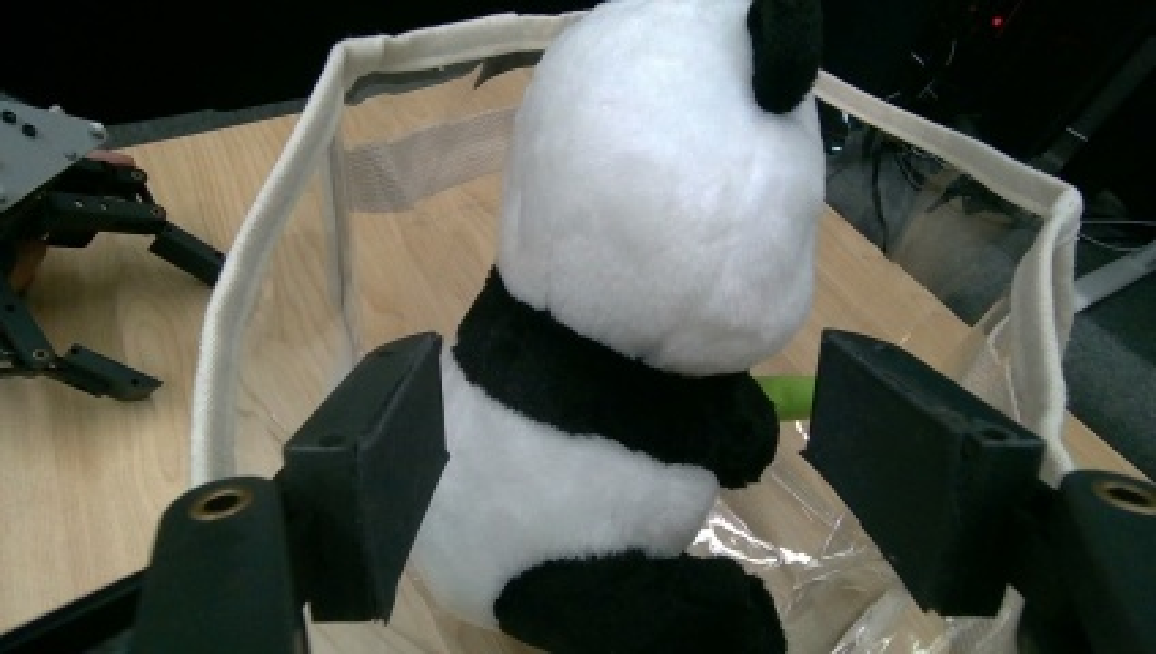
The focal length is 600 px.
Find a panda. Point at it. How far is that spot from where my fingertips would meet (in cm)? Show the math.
Where the fingertips would meet: pixel (624, 361), depth ≈ 11.2 cm
Panda: pixel (642, 257), depth ≈ 14.2 cm
Forward = object depth - fingertip depth = 14.2 - 11.2 = 3.0 cm
Right of the fingertips ≈ 0.7 cm
Down from the fingertips ≈ -2.3 cm
Straight-line distance = sqrt(forward^2 + right^2 + down^2) = sqrt(3.0^2 + 0.7^2 + (-2.3)^2) = 3.8 cm
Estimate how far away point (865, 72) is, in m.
1.36
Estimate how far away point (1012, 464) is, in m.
0.07
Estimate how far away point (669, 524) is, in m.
0.16
